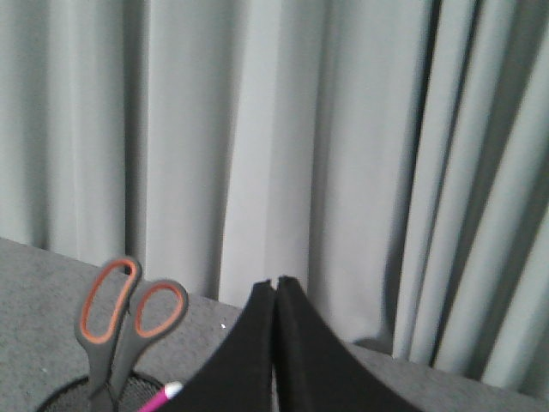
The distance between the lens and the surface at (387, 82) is 0.469 m.
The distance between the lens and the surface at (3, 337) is 0.468 m.
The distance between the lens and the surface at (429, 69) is 0.451 m.
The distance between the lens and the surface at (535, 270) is 0.460 m.
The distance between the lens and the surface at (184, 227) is 0.591 m.
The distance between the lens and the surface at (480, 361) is 0.531 m.
